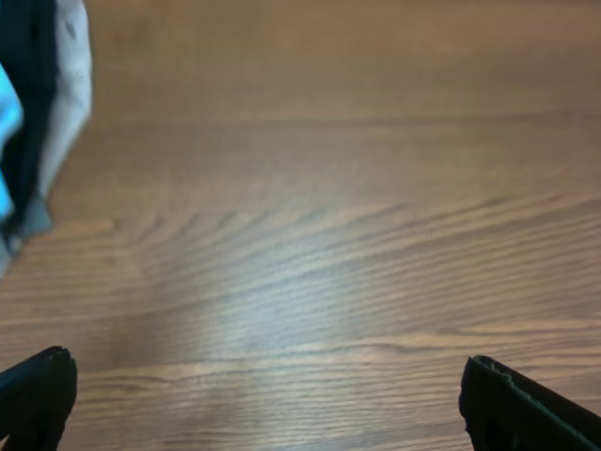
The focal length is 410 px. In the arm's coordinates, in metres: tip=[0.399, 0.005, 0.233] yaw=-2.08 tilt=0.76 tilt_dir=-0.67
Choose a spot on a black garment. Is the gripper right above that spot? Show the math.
Black garment: at (16, 30)
Where the gripper would land: (223, 355)
Offset right in the image ≈ -0.151 m
Offset up in the image ≈ 0.207 m
Image right, in the arm's axes = (cos(yaw), sin(yaw)) = (cos(-2.08), sin(-2.08)) = (-0.487, -0.873)
Image up, in the arm's axes = (-sin(yaw), cos(yaw)) = (0.873, -0.487)
Move = offset right × image right + offset up × image up = -0.151 × (-0.487, -0.873) + 0.207 × (0.873, -0.487) = (0.254, 0.031) m
New position = tip + move = (0.399, 0.005) + (0.254, 0.031) = (0.653, 0.036) m
Distance to move = √(0.254² + 0.031²) = 0.256 m
Lined up (within 0.02 m)? 0.256 ≥ 0.02, so no
